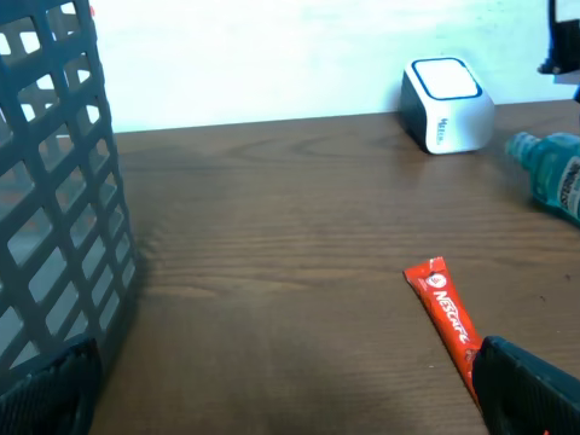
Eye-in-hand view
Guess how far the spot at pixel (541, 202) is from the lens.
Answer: 410 mm.
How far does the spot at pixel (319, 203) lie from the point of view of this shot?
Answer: 422 mm.
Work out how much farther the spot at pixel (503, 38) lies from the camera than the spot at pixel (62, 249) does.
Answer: 370 mm.
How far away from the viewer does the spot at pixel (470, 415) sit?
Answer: 240 mm.
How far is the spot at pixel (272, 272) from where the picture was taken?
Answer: 342 mm.
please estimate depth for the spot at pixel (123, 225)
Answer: 265 mm.
